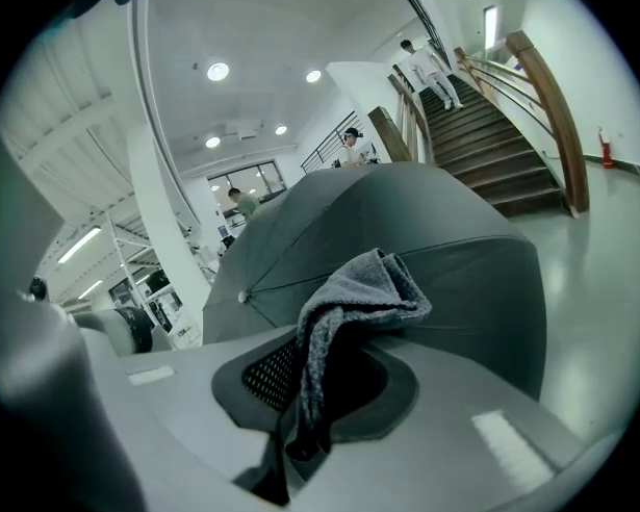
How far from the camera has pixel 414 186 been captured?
0.191 m

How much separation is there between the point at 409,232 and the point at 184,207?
5.034 metres

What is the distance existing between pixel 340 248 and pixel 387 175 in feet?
0.459

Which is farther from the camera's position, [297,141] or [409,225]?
[297,141]

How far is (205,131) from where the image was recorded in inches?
164.14

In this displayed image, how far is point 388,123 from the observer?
3.425 ft

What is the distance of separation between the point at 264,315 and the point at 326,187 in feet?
0.698

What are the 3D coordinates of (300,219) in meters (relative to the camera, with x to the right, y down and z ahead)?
(-0.030, -0.057, 0.238)

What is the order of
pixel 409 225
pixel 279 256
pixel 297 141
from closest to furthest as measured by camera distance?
1. pixel 409 225
2. pixel 279 256
3. pixel 297 141

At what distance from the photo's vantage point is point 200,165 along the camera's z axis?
16.679 feet

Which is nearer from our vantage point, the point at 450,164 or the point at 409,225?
the point at 409,225

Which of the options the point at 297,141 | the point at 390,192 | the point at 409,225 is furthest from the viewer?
the point at 297,141

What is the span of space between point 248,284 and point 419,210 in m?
0.259

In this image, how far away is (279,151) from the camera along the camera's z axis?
7.047 meters

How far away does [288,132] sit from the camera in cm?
639.8

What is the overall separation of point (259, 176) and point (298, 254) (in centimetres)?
837.1

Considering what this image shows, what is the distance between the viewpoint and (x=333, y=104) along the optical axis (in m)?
4.675

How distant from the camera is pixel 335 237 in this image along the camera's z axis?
0.620 feet

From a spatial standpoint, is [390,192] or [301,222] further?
[301,222]

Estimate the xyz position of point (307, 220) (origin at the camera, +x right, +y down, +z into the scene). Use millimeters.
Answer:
(-18, -52, 227)

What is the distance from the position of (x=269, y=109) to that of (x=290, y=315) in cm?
771.6

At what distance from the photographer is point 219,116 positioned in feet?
12.848

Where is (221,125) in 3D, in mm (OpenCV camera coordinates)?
(-3764, -4864, 4323)
